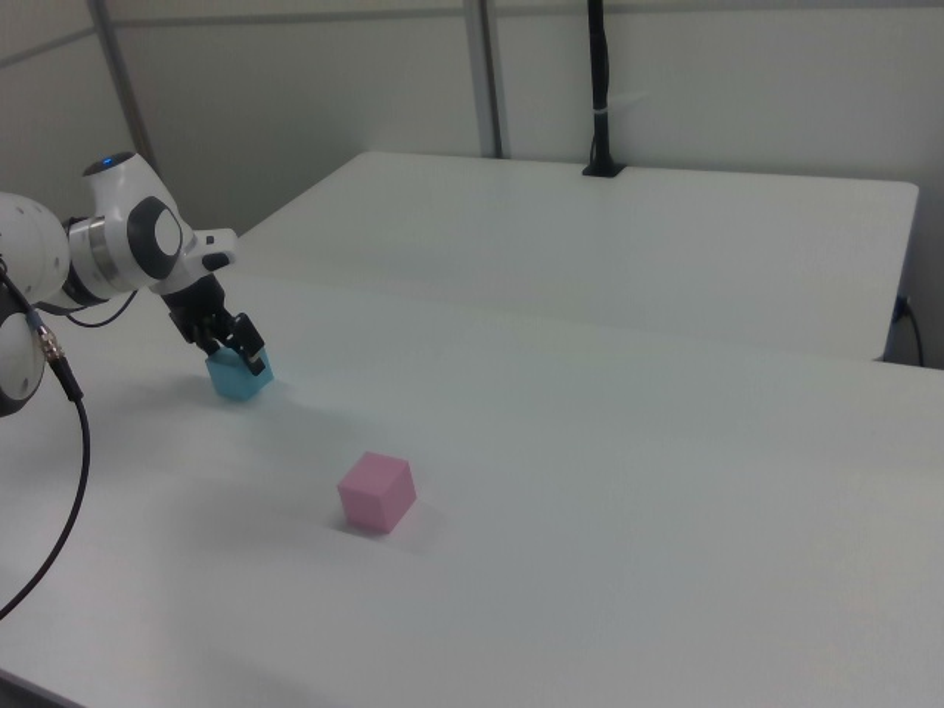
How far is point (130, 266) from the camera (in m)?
1.040
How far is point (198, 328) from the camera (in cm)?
125.7
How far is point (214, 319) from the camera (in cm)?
122.7
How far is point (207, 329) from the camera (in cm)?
124.1
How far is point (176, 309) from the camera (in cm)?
120.6
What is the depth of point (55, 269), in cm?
83.5
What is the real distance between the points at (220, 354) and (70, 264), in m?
0.482
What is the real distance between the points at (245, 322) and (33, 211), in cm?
42.5
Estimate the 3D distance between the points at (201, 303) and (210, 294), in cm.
1.7
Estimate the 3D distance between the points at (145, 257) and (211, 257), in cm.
13.4
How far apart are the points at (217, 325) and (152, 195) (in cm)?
20.7
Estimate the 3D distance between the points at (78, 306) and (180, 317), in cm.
15.7
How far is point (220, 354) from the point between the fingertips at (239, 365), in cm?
4.2
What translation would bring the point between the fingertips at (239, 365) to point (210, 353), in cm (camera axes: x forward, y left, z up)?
0.4, 4.5, 1.7
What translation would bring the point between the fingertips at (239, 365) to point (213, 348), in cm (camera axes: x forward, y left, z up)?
0.8, 4.1, 2.4
